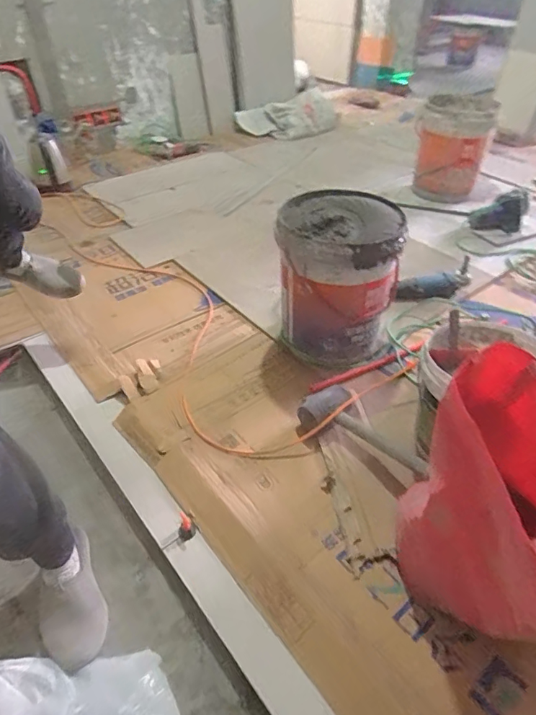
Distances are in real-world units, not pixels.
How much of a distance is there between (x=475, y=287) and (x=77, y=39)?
6.216ft

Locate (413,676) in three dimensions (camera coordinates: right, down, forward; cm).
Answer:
(22.1, 48.2, 70.5)

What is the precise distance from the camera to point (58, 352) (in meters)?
1.24

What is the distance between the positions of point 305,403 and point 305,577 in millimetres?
389

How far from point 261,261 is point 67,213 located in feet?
2.67

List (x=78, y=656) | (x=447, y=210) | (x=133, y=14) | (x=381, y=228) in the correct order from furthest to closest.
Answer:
(x=133, y=14), (x=447, y=210), (x=381, y=228), (x=78, y=656)

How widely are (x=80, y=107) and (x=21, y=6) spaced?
0.41 meters

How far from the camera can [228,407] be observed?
3.671 ft

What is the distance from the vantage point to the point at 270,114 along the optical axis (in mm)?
2383

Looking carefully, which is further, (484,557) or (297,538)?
(297,538)

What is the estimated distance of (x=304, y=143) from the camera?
7.436 ft

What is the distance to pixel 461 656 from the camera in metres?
0.71

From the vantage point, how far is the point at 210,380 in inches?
47.02

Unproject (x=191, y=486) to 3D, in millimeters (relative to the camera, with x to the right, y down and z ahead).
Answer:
(-157, 264, 957)

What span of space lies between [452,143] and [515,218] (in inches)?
15.05

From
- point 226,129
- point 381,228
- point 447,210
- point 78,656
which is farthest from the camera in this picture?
point 226,129

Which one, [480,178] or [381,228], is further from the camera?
[480,178]

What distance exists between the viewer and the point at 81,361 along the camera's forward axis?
48.44 inches

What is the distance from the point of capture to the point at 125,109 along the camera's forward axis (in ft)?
7.18

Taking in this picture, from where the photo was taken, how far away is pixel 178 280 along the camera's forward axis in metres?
1.50

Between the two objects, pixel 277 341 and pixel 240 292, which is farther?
pixel 240 292

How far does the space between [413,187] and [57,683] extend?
185.0 cm

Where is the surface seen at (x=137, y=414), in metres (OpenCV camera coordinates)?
(-0.308, 0.136, 1.106)
